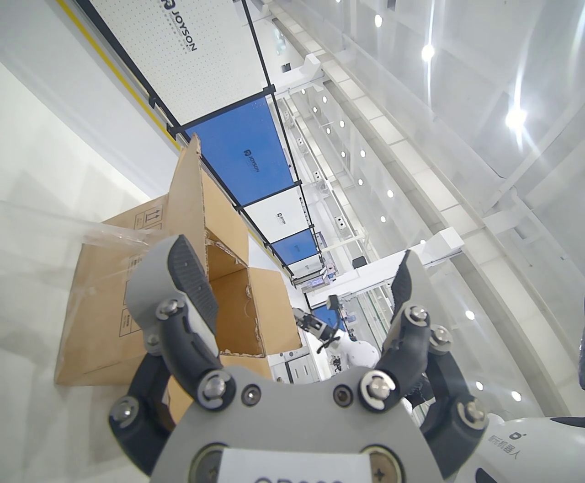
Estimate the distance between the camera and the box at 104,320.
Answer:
The box at 104,320 sits 0.26 m from the camera.
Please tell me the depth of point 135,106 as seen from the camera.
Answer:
Looking through the camera, point 135,106 is about 1.75 m away.
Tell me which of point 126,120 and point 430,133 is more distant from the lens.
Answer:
In this photo, of point 126,120 and point 430,133, the more distant one is point 430,133.
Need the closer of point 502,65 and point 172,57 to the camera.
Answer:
From the camera's viewpoint, the closer of point 502,65 and point 172,57 is point 172,57.
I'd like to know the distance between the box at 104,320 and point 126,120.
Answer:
Straight-line distance, the box at 104,320 to point 126,120: 1.97 m.
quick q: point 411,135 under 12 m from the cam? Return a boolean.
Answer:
true
